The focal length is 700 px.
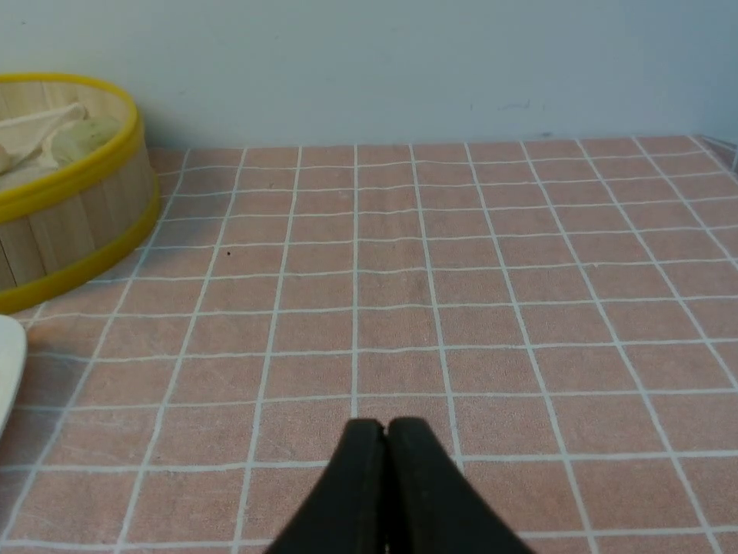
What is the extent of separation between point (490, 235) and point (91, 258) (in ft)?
0.859

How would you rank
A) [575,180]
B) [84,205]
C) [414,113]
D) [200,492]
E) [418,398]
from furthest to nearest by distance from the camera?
[414,113]
[575,180]
[84,205]
[418,398]
[200,492]

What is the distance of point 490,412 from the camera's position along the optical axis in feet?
1.102

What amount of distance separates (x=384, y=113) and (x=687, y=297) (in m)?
0.294

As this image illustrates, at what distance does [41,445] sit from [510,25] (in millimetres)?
445

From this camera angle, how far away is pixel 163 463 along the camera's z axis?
1.036ft

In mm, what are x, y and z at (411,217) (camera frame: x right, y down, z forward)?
(31, -43, 502)

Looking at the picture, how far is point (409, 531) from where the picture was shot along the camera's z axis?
0.277 ft

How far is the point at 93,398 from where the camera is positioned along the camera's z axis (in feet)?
1.162

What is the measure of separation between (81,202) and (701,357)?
0.364m

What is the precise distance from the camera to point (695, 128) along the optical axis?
60.2 cm

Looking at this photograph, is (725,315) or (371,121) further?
(371,121)

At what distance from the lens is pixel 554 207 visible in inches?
19.93

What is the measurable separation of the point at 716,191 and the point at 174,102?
434 millimetres

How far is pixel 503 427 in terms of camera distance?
32.8 centimetres

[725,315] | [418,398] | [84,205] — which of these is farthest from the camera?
[84,205]

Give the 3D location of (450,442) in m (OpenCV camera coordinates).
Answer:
(0.038, 0.077, 0.321)

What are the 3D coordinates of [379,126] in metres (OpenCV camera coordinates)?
(0.009, -0.129, 0.601)

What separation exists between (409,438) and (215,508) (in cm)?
21.5

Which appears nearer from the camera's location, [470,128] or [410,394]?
[410,394]

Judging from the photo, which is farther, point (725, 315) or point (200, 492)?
point (725, 315)

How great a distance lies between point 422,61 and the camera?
0.570 m

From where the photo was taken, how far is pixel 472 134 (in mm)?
606
